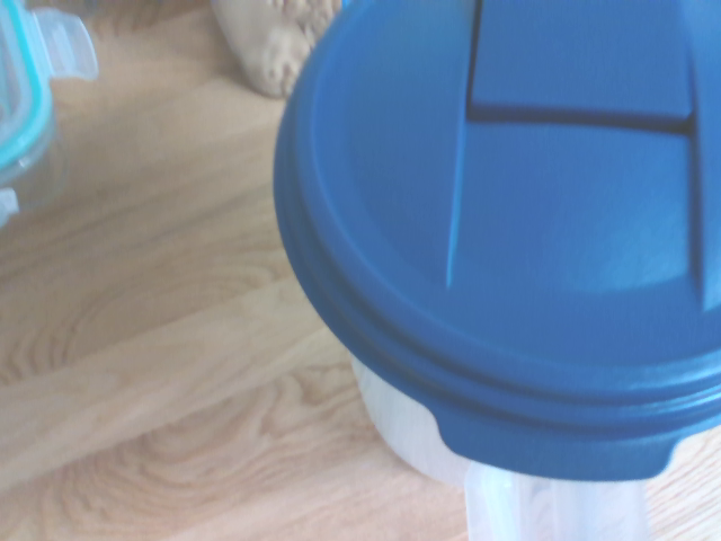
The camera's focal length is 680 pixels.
The z-distance from the camera to the translucent handle at (552, 507) is 32.6 cm.
The z-distance from the camera to the point at (179, 37) is 45.4 cm.
The z-distance from the camera to the point at (204, 411) is 35.3 cm.
The z-distance from the camera to the point at (251, 443) is 34.6 cm.
The z-distance from the camera to the point at (222, 374) is 36.1 cm.
The z-distance from the camera to the point at (251, 42) is 42.0 cm.
